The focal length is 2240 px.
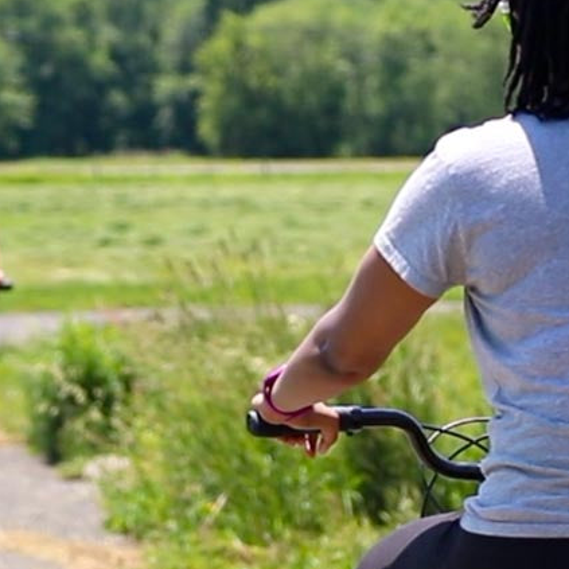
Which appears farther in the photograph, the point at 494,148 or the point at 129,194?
the point at 129,194

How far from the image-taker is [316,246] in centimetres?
3587

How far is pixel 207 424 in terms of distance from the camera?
393 inches

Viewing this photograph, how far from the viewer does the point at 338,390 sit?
10.7ft

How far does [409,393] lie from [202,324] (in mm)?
1744

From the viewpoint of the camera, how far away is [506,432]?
2.99 meters

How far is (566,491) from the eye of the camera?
9.49 feet

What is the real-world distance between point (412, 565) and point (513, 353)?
328 mm

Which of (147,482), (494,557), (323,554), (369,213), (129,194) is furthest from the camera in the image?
(129,194)

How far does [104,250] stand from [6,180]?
125 ft

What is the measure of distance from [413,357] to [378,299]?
272 inches

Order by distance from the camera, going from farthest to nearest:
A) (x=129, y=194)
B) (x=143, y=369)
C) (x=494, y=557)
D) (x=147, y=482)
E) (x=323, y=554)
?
1. (x=129, y=194)
2. (x=143, y=369)
3. (x=147, y=482)
4. (x=323, y=554)
5. (x=494, y=557)

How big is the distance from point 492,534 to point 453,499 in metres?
6.01

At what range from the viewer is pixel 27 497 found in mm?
11543

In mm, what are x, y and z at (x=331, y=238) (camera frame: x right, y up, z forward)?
(871, 848, 41598)

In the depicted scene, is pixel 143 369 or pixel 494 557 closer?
pixel 494 557

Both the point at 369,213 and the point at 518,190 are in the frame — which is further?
the point at 369,213

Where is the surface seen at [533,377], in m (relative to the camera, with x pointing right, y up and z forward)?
(0.33, -0.12, 2.96)

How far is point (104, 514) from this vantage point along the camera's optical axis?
10806 millimetres

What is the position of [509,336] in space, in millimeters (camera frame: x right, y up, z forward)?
(299, -69, 3008)

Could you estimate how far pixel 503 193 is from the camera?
2.95m

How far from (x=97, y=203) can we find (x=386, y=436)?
53614 mm

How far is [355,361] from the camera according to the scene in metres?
3.13
